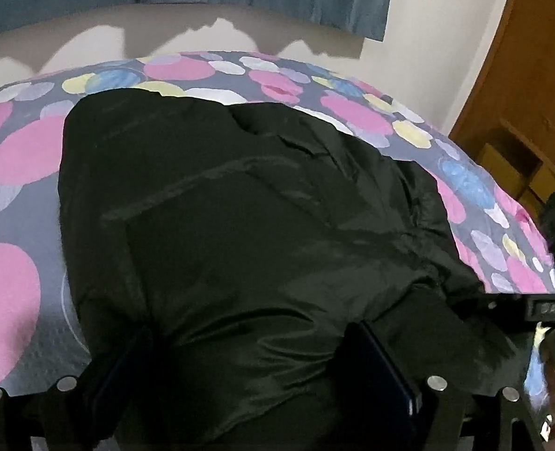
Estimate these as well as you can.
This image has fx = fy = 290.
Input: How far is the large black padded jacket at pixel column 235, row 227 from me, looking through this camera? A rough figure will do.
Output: 12 centimeters.
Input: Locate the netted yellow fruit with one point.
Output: Not in this picture.
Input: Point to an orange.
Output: Not in frame.
